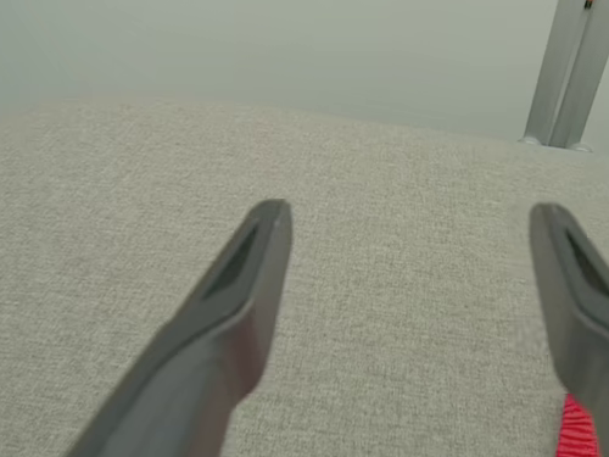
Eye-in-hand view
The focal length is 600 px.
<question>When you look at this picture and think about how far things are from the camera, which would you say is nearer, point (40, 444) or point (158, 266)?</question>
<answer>point (40, 444)</answer>
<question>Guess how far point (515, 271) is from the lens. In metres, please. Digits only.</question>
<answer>0.298</answer>
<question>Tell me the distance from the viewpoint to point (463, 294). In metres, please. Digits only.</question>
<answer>0.284</answer>
